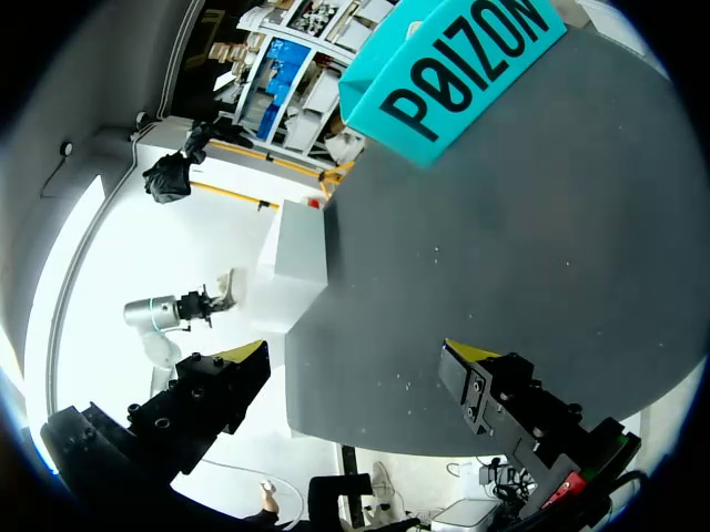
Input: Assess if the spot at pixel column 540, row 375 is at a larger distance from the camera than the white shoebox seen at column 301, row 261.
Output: nope
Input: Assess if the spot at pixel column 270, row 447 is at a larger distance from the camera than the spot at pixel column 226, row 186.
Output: nope
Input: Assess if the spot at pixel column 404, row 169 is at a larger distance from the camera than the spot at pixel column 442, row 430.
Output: yep
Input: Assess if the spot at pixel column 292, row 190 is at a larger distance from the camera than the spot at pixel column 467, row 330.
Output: yep
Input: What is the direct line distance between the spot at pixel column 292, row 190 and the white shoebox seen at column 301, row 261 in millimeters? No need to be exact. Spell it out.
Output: one thousand nine hundred thirty millimetres
